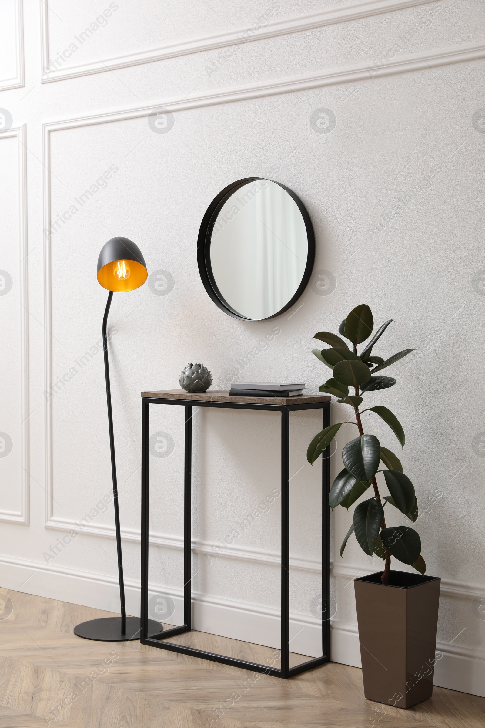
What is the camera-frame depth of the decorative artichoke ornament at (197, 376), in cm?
278.1
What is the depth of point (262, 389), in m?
2.53
